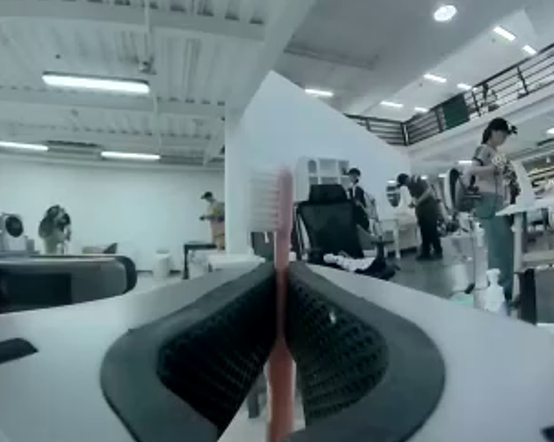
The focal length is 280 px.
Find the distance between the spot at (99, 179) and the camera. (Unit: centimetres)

Roughly 519.2 centimetres from the viewpoint.

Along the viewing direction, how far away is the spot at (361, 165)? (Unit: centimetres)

About 504.5 centimetres from the camera.

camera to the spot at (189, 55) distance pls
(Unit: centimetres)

Somewhere near 244.2 centimetres.

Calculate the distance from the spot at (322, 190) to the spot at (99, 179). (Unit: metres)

It comes to 4.991 metres.

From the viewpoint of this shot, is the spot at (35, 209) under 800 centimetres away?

yep

